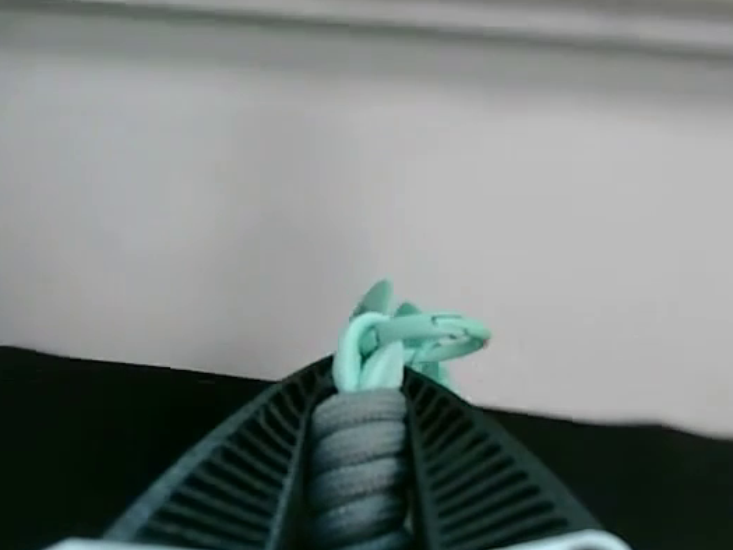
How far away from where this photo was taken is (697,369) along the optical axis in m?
0.39

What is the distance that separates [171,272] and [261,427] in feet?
0.99

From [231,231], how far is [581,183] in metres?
0.21

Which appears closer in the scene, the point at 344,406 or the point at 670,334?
the point at 344,406

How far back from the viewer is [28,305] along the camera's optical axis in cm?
40.9

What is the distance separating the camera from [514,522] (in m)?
0.08

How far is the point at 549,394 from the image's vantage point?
0.41 meters

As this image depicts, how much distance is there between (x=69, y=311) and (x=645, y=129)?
361 millimetres

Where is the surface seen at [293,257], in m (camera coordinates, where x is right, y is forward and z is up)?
(-0.044, 0.385, 0.011)

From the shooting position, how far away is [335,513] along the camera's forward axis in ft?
0.34

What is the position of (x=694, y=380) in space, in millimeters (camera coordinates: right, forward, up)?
(212, 396, -68)

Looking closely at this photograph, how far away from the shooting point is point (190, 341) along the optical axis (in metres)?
0.42

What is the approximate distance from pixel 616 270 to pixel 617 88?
0.11m

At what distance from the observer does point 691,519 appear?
34.9 centimetres

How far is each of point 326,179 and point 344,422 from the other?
264mm

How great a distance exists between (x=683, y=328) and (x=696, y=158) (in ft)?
0.36

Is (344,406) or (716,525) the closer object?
(344,406)

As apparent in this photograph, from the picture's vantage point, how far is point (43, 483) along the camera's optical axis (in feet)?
1.19

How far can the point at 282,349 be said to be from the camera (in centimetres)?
41.6

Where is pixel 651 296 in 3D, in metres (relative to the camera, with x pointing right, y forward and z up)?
(0.176, 0.379, -0.013)

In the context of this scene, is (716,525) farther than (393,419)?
Yes
